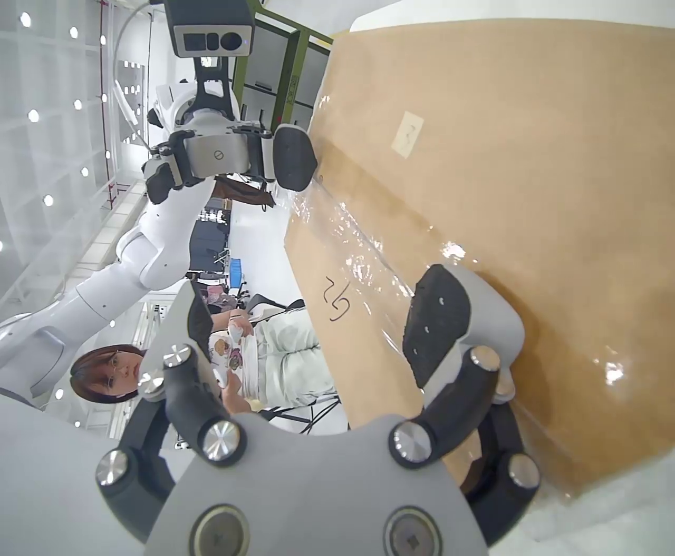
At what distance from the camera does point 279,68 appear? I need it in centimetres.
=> ~156.7 cm
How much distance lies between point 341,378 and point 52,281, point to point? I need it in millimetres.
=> ~6647 mm
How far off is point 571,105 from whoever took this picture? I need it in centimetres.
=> ~6.6 cm
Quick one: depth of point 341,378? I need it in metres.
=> ~0.193 m
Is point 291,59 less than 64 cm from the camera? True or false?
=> false
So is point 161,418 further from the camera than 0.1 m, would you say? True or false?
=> false
